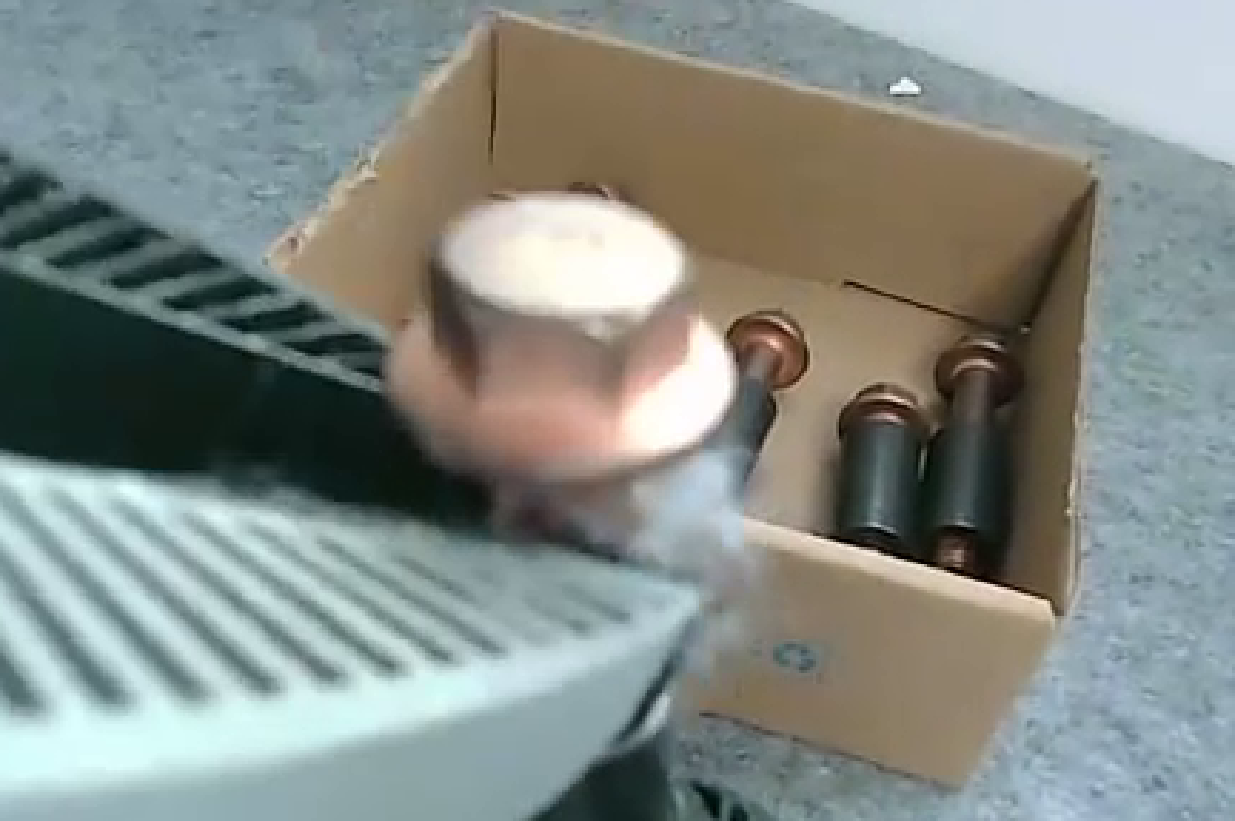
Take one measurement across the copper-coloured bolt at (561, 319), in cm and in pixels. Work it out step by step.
Actual size ≈ 1.8 cm
Endpoints: (561, 192), (561, 480)
Apparent size = 480 − 192 = 288 px
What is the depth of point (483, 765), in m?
0.065
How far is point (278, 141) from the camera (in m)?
0.368
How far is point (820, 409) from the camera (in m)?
0.311
